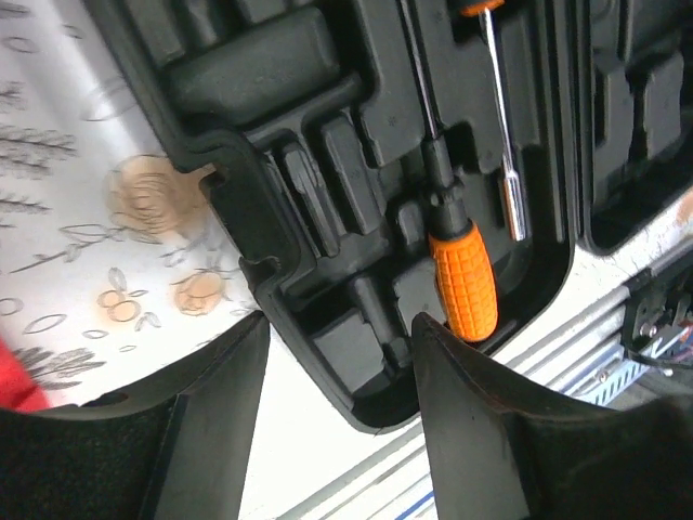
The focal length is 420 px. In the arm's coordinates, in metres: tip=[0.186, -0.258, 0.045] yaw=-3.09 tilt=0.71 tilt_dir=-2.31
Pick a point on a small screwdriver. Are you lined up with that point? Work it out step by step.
Small screwdriver: at (458, 249)
Spot straight below the gripper: (319, 302)
Gap right in the image: about 0.056 m
Gap up in the image: about 0.015 m
Image right, in the arm's axes = (cos(yaw), sin(yaw)) = (cos(-3.09), sin(-3.09)) = (-0.999, -0.052)
Image up, in the arm's axes = (-sin(yaw), cos(yaw)) = (0.052, -0.999)
Move = gap right * image right + gap up * image up = 0.056 * (-0.999, -0.052) + 0.015 * (0.052, -0.999) = (-0.055, -0.018) m
Goal = tip + move = (0.186, -0.258) + (-0.055, -0.018) = (0.131, -0.276) m
Length of the move = sqrt((-0.055)^2 + (-0.018)^2) = 0.058 m
Lined up (within 0.02 m)? 0.058 >= 0.02, so no
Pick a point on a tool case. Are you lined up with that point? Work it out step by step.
Tool case: at (292, 94)
Spot straight below the gripper: (319, 302)
Gap right in the image: about -0.010 m
Gap up in the image: about 0.073 m
Image right, in the arm's axes = (cos(yaw), sin(yaw)) = (cos(-3.09), sin(-3.09)) = (-0.999, -0.052)
Image up, in the arm's axes = (-sin(yaw), cos(yaw)) = (0.052, -0.999)
Move = gap right * image right + gap up * image up = -0.010 * (-0.999, -0.052) + 0.073 * (0.052, -0.999) = (0.014, -0.072) m
Goal = tip + move = (0.186, -0.258) + (0.014, -0.072) = (0.200, -0.330) m
Length of the move = sqrt(0.014^2 + (-0.072)^2) = 0.073 m
Lined up (within 0.02 m)? 0.073 >= 0.02, so no
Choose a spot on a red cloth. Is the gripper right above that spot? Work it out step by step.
Red cloth: at (20, 394)
Spot straight below the gripper: (319, 302)
Gap right in the image: about -0.098 m
Gap up in the image: about -0.013 m
Image right, in the arm's axes = (cos(yaw), sin(yaw)) = (cos(-3.09), sin(-3.09)) = (-0.999, -0.052)
Image up, in the arm's axes = (-sin(yaw), cos(yaw)) = (0.052, -0.999)
Move = gap right * image right + gap up * image up = -0.098 * (-0.999, -0.052) + (-0.013) * (0.052, -0.999) = (0.097, 0.018) m
Goal = tip + move = (0.186, -0.258) + (0.097, 0.018) = (0.283, -0.240) m
Length of the move = sqrt(0.097^2 + 0.018^2) = 0.099 m
Lined up (within 0.02 m)? 0.099 >= 0.02, so no
